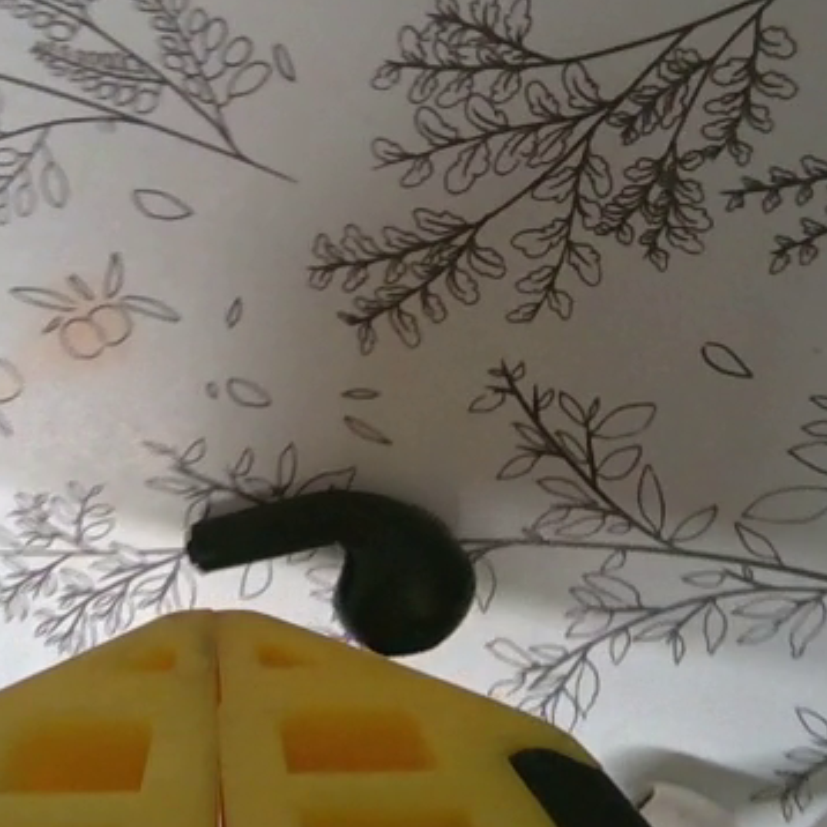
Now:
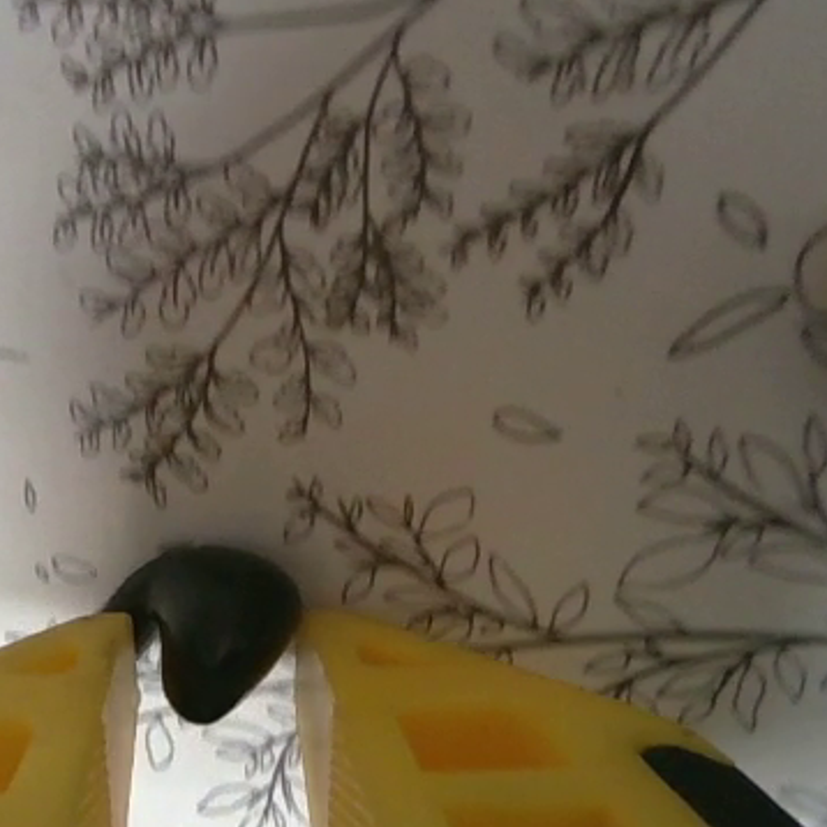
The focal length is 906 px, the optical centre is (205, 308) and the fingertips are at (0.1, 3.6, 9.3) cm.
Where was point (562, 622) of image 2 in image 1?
[681, 536]
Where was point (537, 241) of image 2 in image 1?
[805, 208]
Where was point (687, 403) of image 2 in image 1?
out of view
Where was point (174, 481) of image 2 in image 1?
[388, 333]
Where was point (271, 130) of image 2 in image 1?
[623, 45]
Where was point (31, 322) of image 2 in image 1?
[312, 149]
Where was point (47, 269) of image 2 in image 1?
[353, 105]
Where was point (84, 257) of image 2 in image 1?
[395, 105]
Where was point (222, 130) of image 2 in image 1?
[579, 31]
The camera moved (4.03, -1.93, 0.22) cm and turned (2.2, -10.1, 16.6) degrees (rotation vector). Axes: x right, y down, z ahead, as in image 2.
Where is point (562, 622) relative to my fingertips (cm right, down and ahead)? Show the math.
Same point in image 1: (681, 536)
Lens distortion: small
Without the rotation = (681, 536) rotated by (-2.2, 10.1, -16.6) degrees = (971, 413)
Shift in x = 971 - 562 = 409 px
Pixels from centre = 971 - 205 = 766 px
Depth = (focal length * move right - pixels from centre * move ahead) / shift = (906 * 4.03 - 766 * 0.22) / 409 = (3651.18 - 168.52) / 409 = 3482.66 / 409 = 8.5 cm
Right of the camera = (x - centre x) * depth / focal length = (562 - 205) * 8.5 / 906 = 3.3 cm
Down from the camera = (y - centre y) * depth / focal length = (622 - 308) * 8.5 / 906 = 2.9 cm
Offset = (right, down, depth) - fingertips = (3.3, 2.9, 8.5) - (0.1, 3.6, 9.3) = (3.2, -0.7, -0.8) cm
Is that point where the fingertips would close? maybe
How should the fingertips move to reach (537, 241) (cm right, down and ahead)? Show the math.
Same point in image 1: (805, 208)
Lens distortion: small
Without the rotation = (805, 208) rotated by (-2.2, 10.1, -16.6) degrees = (1000, 16)
Shift in x = 1000 - 537 = 463 px
Pixels from centre = 1000 - 205 = 795 px
Depth = (focal length * move right - pixels from centre * move ahead) / shift = (906 * 4.03 - 795 * 0.22) / 463 = (3651.18 - 174.9) / 463 = 3476.28 / 463 = 7.5 cm
Right of the camera = (x - centre x) * depth / focal length = (537 - 205) * 7.5 / 906 = 2.7 cm
Down from the camera = (y - centre y) * depth / focal length = (241 - 308) * 7.5 / 906 = -0.6 cm
Offset = (right, down, depth) - fingertips = (2.7, -0.6, 7.5) - (0.1, 3.6, 9.3) = (2.6, -4.2, -1.8) cm
Is that point where the fingertips would close? no
